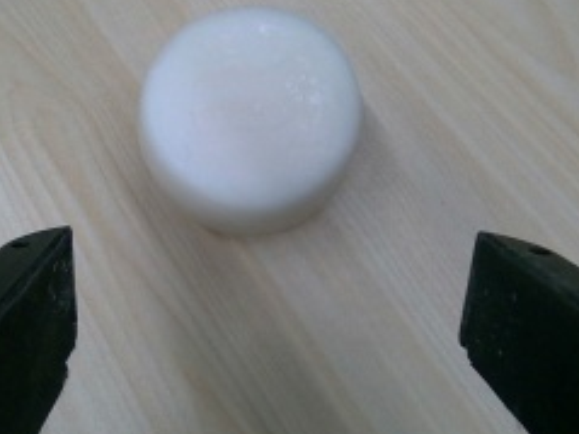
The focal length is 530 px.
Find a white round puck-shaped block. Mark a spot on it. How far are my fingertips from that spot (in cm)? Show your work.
Where the fingertips would meet: pixel (258, 248), depth ≈ 11.2 cm
White round puck-shaped block: pixel (250, 115), depth ≈ 14.5 cm
Ahead = object depth - fingertip depth = 14.5 - 11.2 = 3.3 cm
Right of the fingertips ≈ 0.0 cm
Down from the fingertips ≈ -3.5 cm
Total distance = √(ahead² + right² + down²) = √(3.3² + 0.0² + (-3.5)²) = 4.8 cm
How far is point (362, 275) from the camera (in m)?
0.173
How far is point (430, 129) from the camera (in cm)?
18.4
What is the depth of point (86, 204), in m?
0.179
